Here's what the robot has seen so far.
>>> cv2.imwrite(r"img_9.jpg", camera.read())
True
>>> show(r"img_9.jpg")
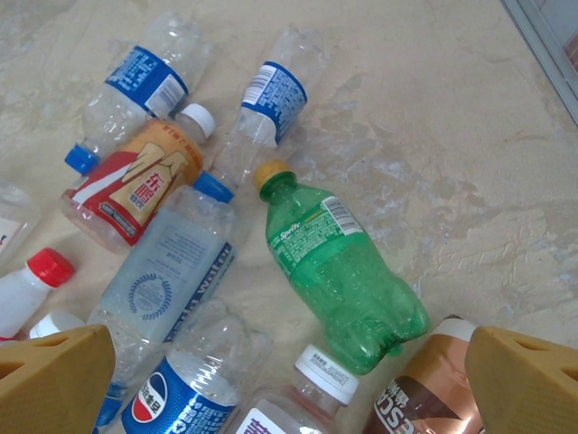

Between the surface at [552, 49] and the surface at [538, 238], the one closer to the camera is the surface at [538, 238].
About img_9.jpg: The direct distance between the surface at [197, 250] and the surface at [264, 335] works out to 6.9 centimetres.
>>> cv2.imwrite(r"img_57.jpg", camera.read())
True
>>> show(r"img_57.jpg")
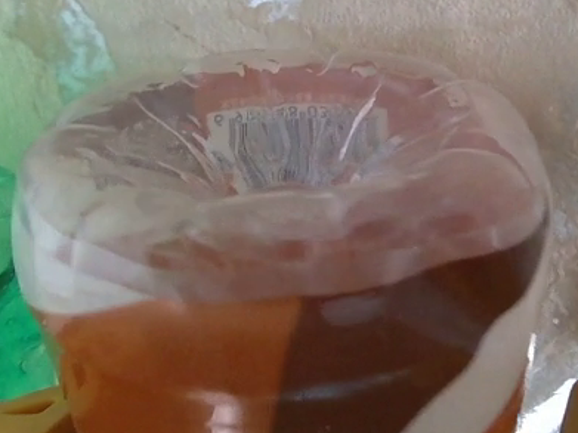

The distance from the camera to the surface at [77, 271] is 6.9 centimetres.
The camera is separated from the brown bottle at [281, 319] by 6.0 centimetres.
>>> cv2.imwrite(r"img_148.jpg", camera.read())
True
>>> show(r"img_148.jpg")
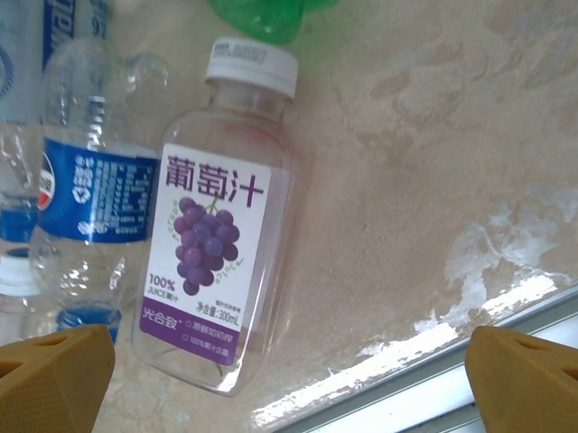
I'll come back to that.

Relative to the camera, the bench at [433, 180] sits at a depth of 16.6 centimetres.
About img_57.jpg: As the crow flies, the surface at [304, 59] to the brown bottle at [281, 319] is 5.3 centimetres.
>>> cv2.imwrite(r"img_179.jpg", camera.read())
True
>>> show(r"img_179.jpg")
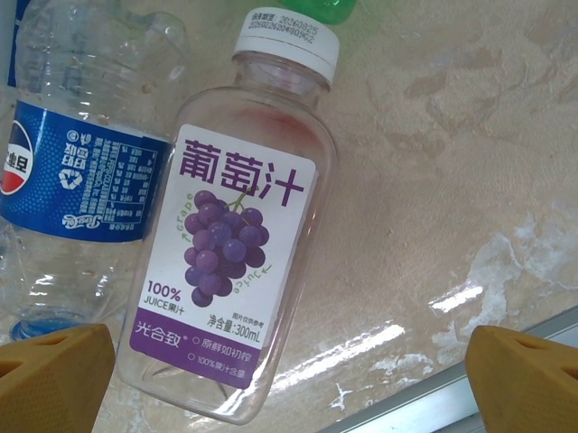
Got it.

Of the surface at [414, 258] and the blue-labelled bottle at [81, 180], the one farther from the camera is the surface at [414, 258].
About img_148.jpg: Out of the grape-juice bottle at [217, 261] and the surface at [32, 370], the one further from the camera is the grape-juice bottle at [217, 261].
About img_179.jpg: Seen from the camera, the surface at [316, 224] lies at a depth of 16.4 centimetres.
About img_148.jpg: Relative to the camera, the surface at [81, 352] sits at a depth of 8.1 centimetres.
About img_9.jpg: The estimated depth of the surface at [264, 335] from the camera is 22.6 centimetres.
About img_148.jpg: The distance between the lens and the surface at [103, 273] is 16.8 centimetres.
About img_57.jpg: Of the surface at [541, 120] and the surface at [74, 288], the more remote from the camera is the surface at [541, 120].
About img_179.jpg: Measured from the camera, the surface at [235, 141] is 12.7 centimetres away.
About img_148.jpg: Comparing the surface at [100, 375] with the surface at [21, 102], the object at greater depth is the surface at [21, 102].
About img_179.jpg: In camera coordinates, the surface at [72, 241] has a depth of 12.6 centimetres.
